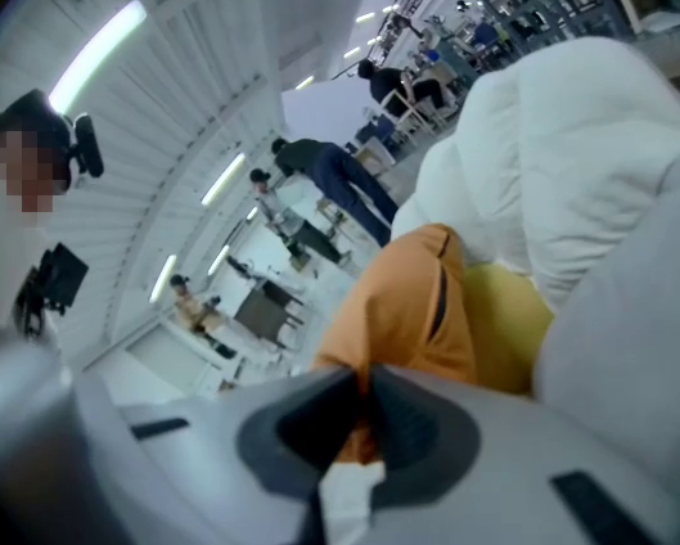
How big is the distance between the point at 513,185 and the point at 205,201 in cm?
418.7

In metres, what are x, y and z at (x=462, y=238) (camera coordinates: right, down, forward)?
(0.318, -0.090, 0.443)

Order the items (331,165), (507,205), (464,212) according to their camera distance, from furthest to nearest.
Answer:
1. (331,165)
2. (464,212)
3. (507,205)

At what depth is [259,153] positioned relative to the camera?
12.804 feet

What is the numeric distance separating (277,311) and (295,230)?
0.991 m

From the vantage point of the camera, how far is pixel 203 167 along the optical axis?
286.4cm

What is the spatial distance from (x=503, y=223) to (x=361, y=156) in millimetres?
1613

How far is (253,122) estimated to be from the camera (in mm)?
3060

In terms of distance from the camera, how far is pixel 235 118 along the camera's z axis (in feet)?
8.417

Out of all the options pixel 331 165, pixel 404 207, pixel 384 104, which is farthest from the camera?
pixel 384 104

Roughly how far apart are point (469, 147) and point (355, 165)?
1186mm

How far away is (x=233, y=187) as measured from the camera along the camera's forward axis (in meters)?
4.024

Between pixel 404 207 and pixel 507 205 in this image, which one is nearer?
pixel 507 205

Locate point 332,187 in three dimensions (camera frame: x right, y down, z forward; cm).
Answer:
(-6.3, -61.0, 132.1)

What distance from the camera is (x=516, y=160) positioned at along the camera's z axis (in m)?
0.187

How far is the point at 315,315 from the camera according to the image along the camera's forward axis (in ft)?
7.658

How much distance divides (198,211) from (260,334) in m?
3.342

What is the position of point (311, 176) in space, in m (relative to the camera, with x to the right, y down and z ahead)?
(-0.227, -0.730, 1.397)

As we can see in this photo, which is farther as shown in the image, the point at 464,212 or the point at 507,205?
the point at 464,212

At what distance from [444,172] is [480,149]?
0.154 m

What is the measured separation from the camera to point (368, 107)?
4.412 m

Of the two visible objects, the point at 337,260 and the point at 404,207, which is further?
the point at 337,260

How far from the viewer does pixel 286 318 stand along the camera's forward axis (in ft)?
7.565
